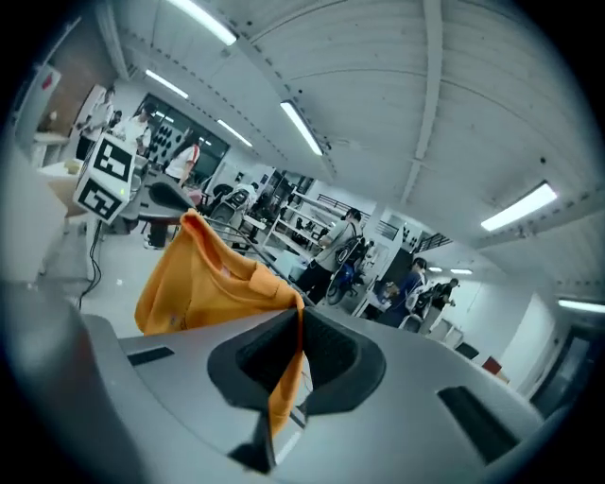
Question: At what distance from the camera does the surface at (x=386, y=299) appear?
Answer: about 2.08 meters

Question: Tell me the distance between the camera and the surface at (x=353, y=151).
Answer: about 2.33 meters

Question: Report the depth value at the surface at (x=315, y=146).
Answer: about 2.21 meters

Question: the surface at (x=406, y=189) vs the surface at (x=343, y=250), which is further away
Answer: the surface at (x=406, y=189)

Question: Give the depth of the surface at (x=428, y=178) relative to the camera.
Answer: about 1.72 meters

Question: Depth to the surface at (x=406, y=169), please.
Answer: about 1.91 meters

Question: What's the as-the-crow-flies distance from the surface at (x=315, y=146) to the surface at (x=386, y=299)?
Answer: about 2.86 meters

